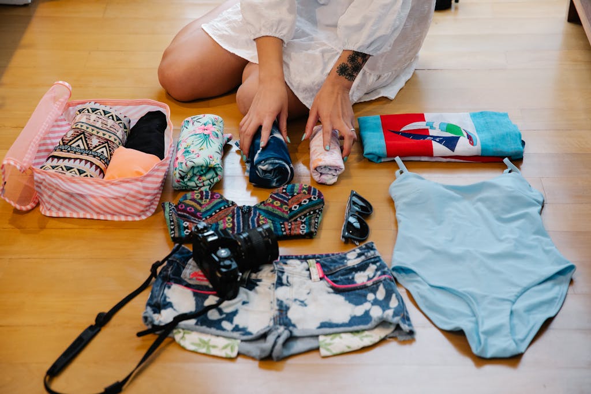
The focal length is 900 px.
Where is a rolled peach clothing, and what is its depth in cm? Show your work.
Position in the image: (324, 157)
Endpoints: (320, 124), (328, 184)
Span in the image = sqrt((328 - 320)^2 + (184 - 124)^2) = 61 px
Actual span ≈ 12.4 cm
Distance = focal length * actual span / span in the image = 900 * 12.4 / 61 = 183.0 cm
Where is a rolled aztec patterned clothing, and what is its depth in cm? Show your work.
Position in the image: (89, 142)
Endpoints: (58, 172), (118, 113)
Span in the image = sqrt((118 - 58)^2 + (172 - 113)^2) = 84 px
Actual span ≈ 17.2 cm
Distance = focal length * actual span / span in the image = 900 * 17.2 / 84 = 184.3 cm
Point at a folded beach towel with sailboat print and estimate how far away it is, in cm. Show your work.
Position in the image: (441, 137)
Endpoints: (361, 136), (520, 138)
Span in the image = sqrt((520 - 361)^2 + (138 - 136)^2) = 159 px
Actual span ≈ 34.1 cm
Distance = focal length * actual span / span in the image = 900 * 34.1 / 159 = 193.0 cm
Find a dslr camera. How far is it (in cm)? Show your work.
Position in the image: (231, 254)
Endpoints: (197, 263), (277, 244)
Span in the image = sqrt((277 - 197)^2 + (263 - 244)^2) = 82 px
Actual span ≈ 14.7 cm
Distance = focal length * actual span / span in the image = 900 * 14.7 / 82 = 161.3 cm
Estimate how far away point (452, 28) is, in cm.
233.5
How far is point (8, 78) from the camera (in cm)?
216.1
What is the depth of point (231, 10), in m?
2.106
